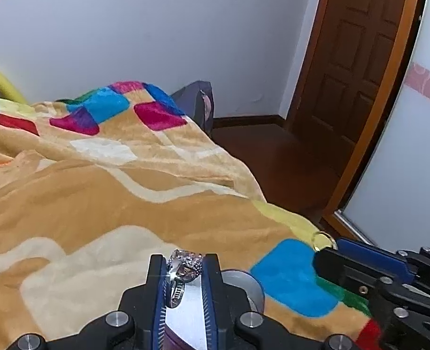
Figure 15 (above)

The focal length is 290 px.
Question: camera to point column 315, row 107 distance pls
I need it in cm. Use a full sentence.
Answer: The range from the camera to point column 315, row 107 is 200.9 centimeters.

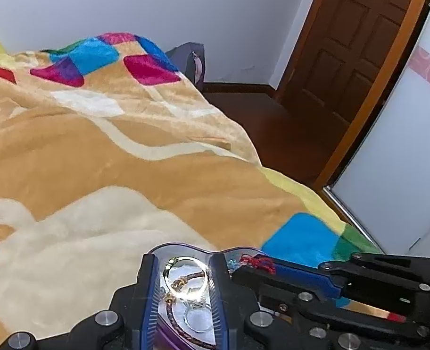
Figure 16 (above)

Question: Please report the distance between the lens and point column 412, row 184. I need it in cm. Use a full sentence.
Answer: Seen from the camera, point column 412, row 184 lies at a depth of 95.8 centimeters.

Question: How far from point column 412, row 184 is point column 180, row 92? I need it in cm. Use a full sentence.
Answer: As the crow flies, point column 180, row 92 to point column 412, row 184 is 94.7 centimeters.

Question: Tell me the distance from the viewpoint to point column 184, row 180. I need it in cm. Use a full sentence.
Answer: The picture puts point column 184, row 180 at a depth of 28.9 centimeters.

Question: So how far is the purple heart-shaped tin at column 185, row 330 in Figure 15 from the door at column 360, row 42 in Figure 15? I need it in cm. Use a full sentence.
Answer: The actual distance between the purple heart-shaped tin at column 185, row 330 in Figure 15 and the door at column 360, row 42 in Figure 15 is close to 195.8 centimeters.

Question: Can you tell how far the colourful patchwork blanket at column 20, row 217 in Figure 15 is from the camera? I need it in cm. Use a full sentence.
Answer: Measured from the camera, the colourful patchwork blanket at column 20, row 217 in Figure 15 is 25.9 centimeters away.

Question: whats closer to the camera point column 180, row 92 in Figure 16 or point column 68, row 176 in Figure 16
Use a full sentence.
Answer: Out of point column 180, row 92 in Figure 16 and point column 68, row 176 in Figure 16, closest to the camera is point column 68, row 176 in Figure 16.

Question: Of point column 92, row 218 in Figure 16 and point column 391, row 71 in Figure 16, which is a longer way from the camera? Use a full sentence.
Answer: Given point column 92, row 218 in Figure 16 and point column 391, row 71 in Figure 16, the farther one from the lens is point column 391, row 71 in Figure 16.

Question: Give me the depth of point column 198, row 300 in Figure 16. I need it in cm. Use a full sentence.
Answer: The depth of point column 198, row 300 in Figure 16 is 17.5 centimeters.

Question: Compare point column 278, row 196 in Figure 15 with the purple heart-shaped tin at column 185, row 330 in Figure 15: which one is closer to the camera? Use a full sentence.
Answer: Checking point column 278, row 196 in Figure 15 against the purple heart-shaped tin at column 185, row 330 in Figure 15, the one with less depth is the purple heart-shaped tin at column 185, row 330 in Figure 15.

